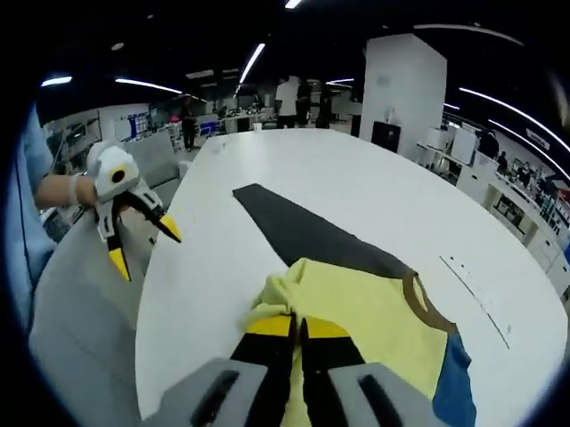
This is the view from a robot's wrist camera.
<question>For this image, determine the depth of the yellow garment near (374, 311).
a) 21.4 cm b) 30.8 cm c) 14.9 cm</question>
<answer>a)</answer>
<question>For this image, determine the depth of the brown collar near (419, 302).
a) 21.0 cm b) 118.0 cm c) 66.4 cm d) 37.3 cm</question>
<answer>a)</answer>
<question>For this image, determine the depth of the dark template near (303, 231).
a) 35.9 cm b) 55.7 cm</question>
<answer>a)</answer>
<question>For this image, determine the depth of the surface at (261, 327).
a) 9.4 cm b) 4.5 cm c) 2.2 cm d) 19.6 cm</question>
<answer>a)</answer>
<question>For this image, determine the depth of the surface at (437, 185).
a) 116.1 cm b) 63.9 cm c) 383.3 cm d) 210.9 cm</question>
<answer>b)</answer>
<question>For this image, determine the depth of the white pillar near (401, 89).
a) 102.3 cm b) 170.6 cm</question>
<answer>b)</answer>
